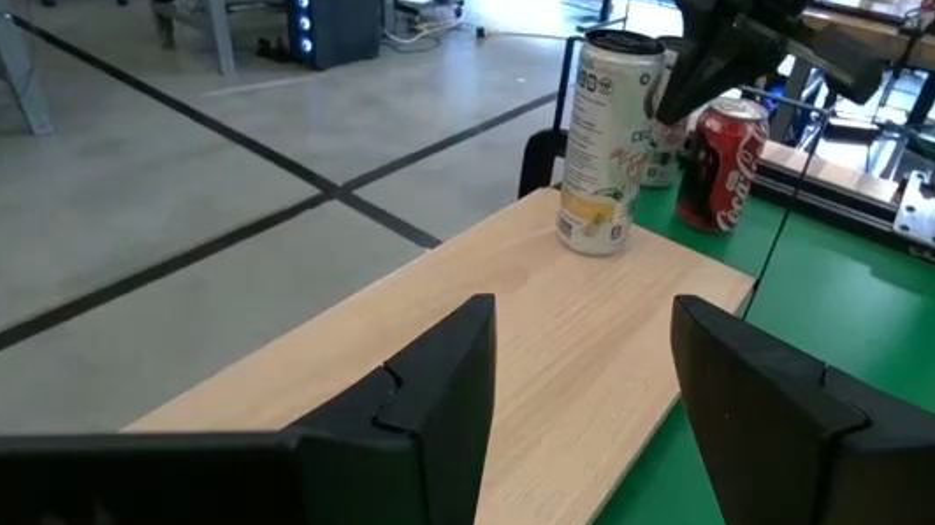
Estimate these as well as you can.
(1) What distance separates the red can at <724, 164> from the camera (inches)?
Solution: 21.6 in
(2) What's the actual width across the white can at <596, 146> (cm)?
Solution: 6.4 cm
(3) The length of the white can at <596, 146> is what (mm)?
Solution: 168 mm
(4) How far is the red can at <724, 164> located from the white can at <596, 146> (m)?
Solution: 0.193 m
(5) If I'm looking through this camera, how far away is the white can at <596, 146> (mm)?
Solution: 413 mm
